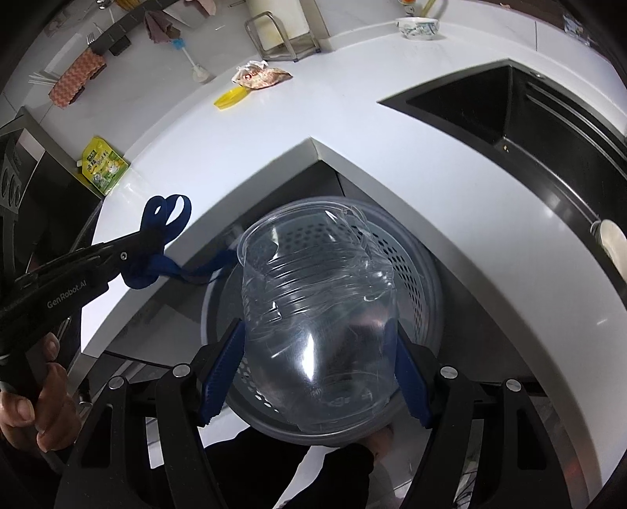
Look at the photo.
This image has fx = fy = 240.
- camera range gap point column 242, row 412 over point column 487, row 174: 5.0 cm
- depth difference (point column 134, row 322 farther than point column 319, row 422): 19.3 cm
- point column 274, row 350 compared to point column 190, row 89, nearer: Point column 274, row 350
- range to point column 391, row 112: 21.4 cm
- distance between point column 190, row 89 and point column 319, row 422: 81.6 cm
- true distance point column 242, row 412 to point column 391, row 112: 34.8 cm
